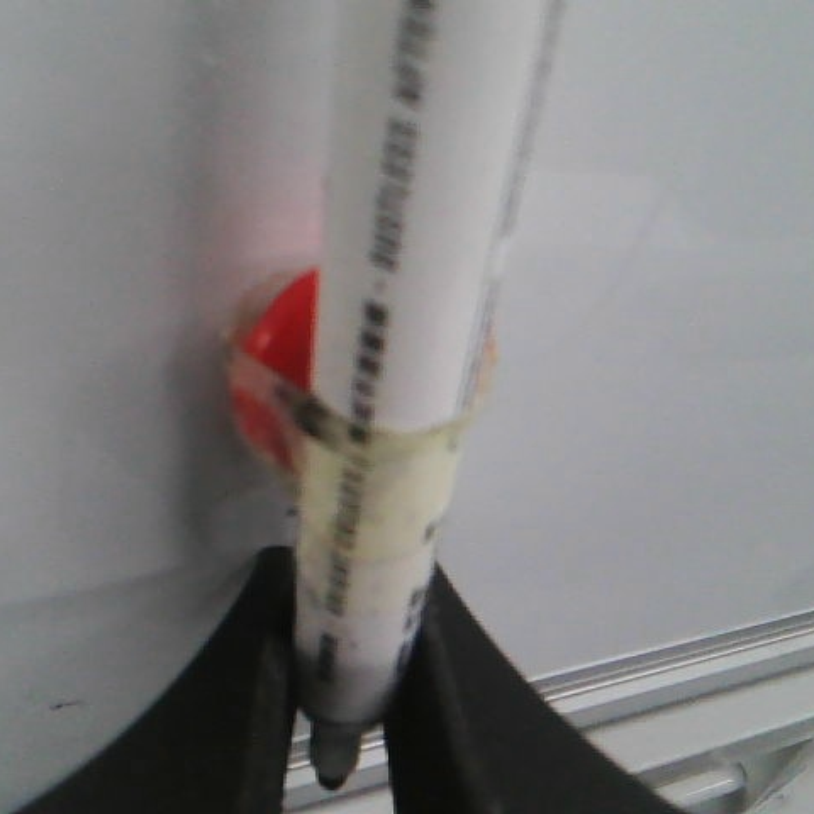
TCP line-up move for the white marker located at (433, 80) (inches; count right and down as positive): [0.2, -2.8]
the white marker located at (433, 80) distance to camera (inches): 2.3
